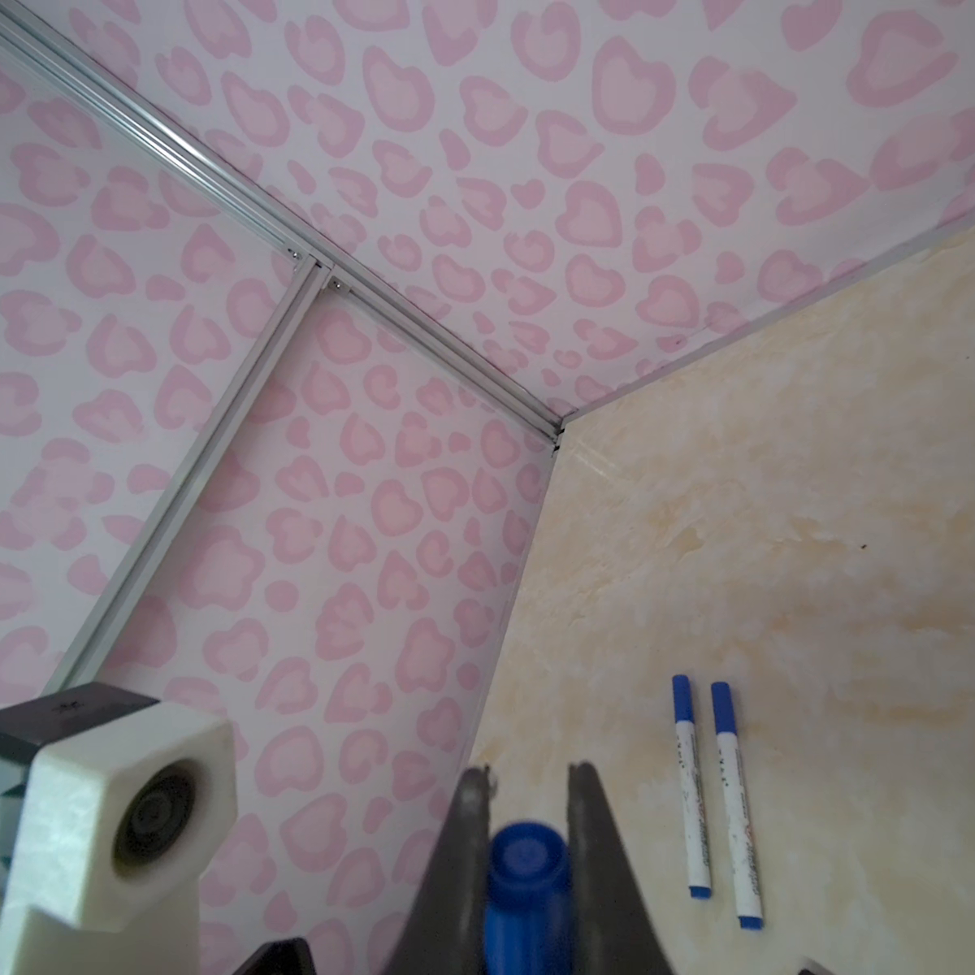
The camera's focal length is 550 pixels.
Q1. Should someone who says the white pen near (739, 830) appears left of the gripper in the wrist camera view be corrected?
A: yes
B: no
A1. A: yes

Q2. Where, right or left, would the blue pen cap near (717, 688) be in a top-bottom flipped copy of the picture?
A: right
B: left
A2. A: right

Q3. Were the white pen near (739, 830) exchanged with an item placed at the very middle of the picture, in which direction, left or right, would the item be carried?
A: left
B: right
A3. B: right

